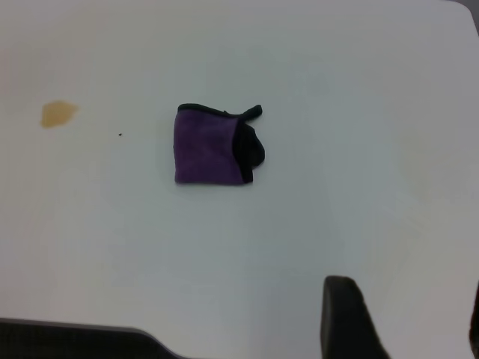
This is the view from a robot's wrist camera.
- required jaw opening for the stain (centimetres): 4.8
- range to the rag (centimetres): 56.9
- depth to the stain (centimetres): 60.7
